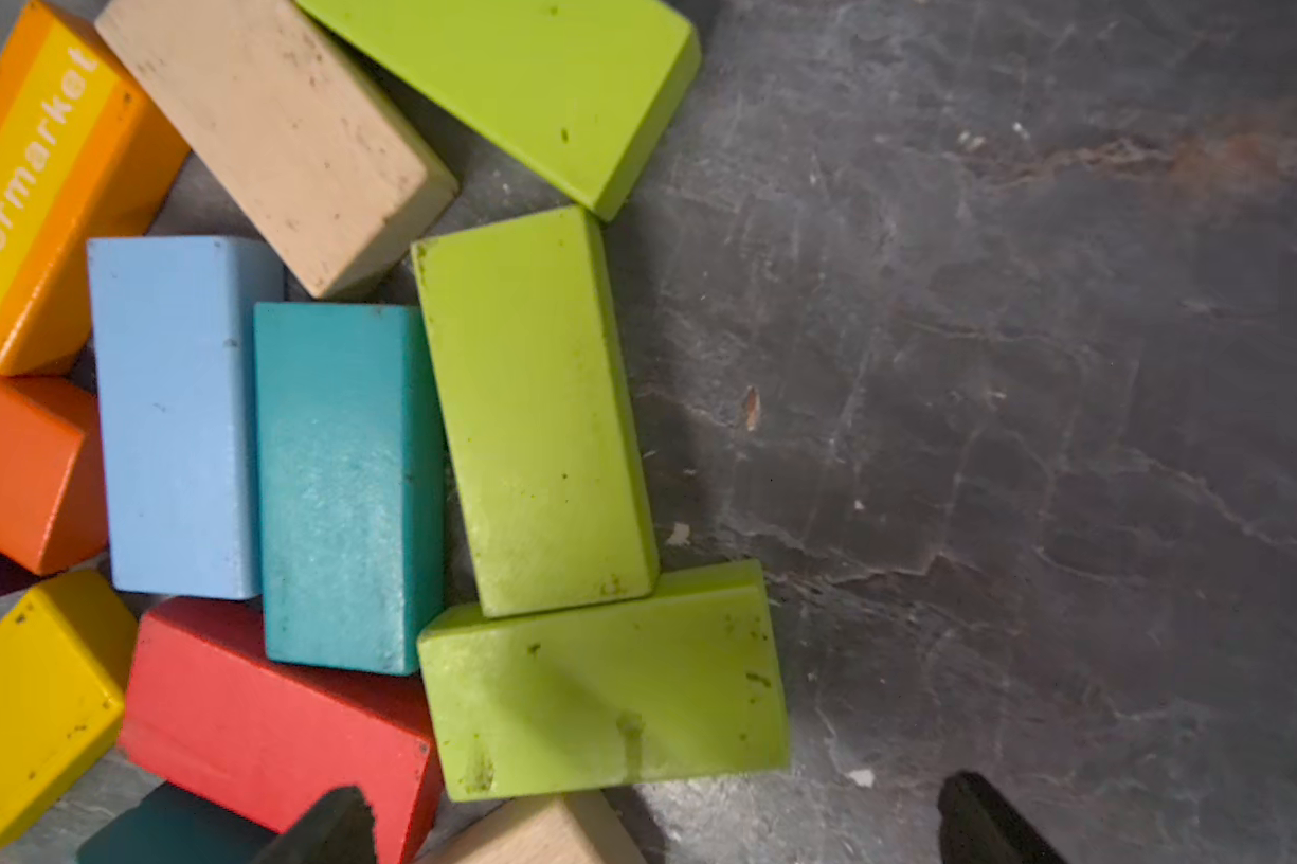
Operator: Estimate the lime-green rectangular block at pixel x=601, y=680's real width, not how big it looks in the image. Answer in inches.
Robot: approximately 1.2 in
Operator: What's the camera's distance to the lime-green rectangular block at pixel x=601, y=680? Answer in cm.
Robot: approximately 12.0 cm
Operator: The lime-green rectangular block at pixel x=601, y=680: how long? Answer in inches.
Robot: approximately 2.4 in
